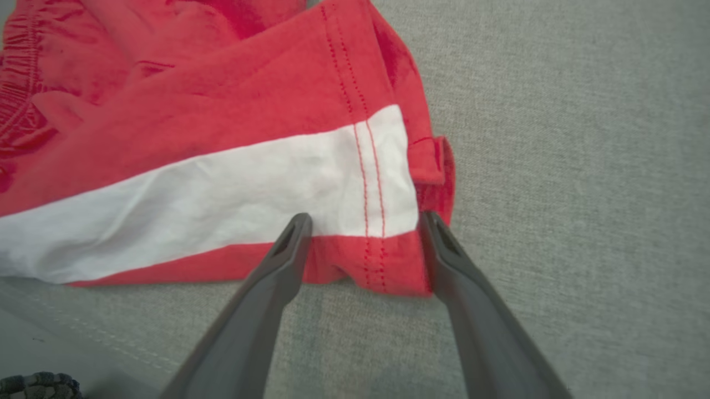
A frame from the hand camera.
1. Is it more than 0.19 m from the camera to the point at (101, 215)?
No
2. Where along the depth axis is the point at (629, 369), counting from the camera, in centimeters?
The depth is 9.0 cm.
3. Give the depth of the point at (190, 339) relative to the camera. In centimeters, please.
Somewhere near 11.4 cm.
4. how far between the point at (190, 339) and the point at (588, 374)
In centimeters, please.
15.4 cm or so.
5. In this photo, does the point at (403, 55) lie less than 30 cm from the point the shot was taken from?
Yes
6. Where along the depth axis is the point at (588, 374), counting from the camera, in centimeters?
Looks like 9.1 cm.
